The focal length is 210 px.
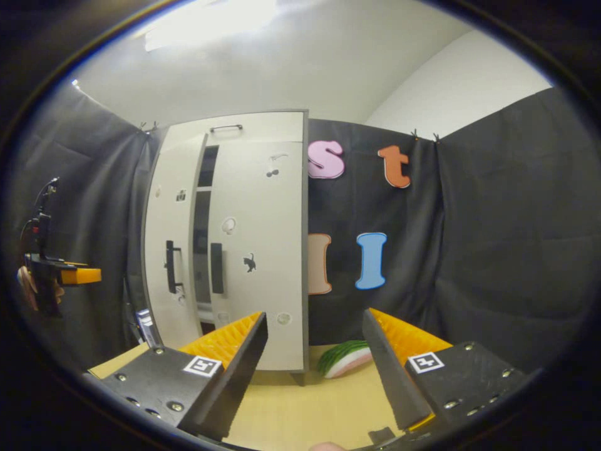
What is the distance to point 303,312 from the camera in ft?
1.705

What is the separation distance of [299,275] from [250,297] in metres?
0.156

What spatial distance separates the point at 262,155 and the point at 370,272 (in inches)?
31.21

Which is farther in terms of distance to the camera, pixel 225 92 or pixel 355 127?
pixel 225 92

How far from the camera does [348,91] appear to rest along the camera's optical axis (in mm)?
1866

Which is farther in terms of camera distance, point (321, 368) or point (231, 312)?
point (321, 368)

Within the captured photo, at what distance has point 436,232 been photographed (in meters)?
0.975

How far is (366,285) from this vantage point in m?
0.942

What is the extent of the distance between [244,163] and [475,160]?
114.4 centimetres

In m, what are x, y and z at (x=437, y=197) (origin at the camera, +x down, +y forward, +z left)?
(-0.194, 0.978, -0.805)

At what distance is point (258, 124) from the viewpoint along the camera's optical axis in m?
0.590

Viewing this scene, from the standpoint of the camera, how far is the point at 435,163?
1005mm

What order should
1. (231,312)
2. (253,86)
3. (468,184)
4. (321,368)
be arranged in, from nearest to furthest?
(231,312)
(321,368)
(468,184)
(253,86)

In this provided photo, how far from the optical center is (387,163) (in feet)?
3.243

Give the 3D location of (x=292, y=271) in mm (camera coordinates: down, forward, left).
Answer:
(142, 531, 24)

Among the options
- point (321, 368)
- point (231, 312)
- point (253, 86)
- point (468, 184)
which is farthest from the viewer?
point (253, 86)

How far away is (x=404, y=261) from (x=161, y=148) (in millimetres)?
1259

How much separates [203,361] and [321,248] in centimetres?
86.8

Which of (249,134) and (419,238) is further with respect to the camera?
(419,238)

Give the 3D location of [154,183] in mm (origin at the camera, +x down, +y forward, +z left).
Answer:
(-152, 503, 464)

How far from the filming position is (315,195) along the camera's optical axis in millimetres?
935

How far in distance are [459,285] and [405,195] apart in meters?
0.658

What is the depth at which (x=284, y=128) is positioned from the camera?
0.592 m
